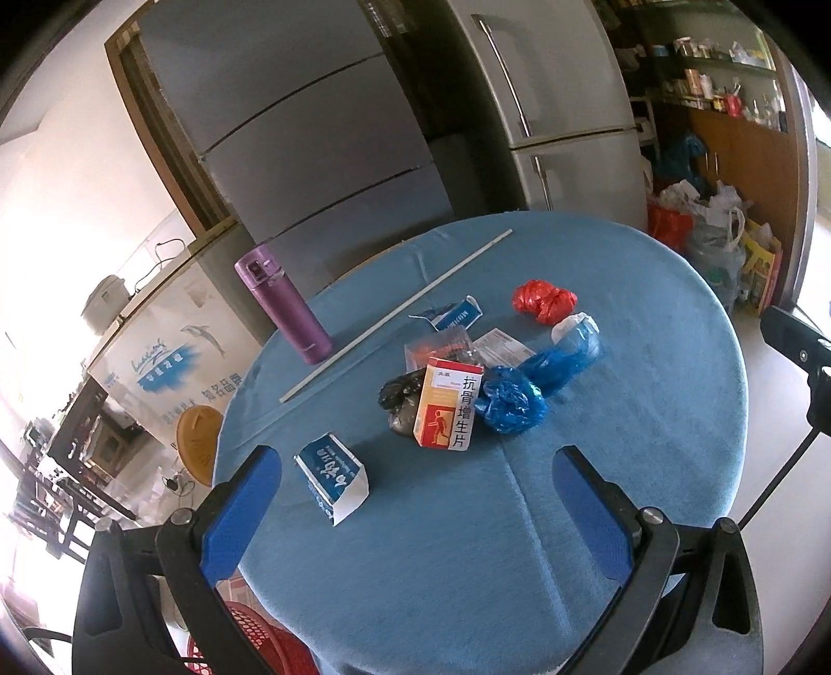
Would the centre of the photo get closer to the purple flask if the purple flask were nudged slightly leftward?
No.
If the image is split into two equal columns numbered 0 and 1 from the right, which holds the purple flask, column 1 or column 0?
Column 1.
